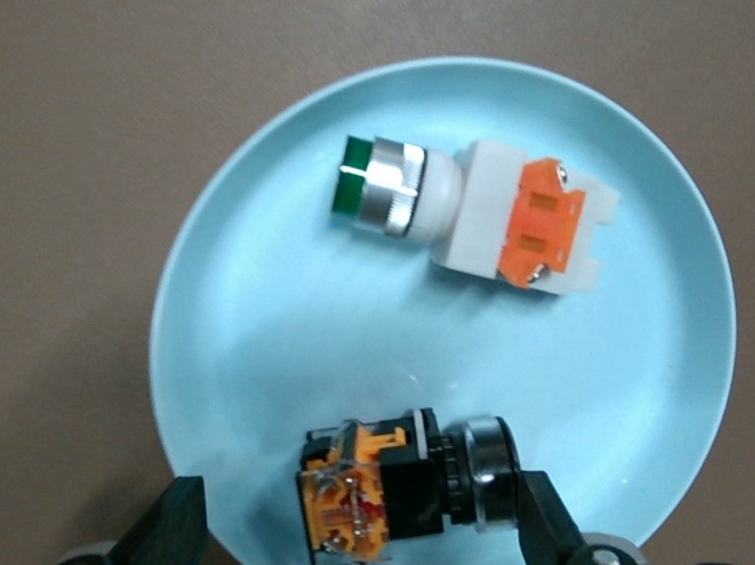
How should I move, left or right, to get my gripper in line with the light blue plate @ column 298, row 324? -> left
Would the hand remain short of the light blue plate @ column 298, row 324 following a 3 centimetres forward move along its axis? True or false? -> false
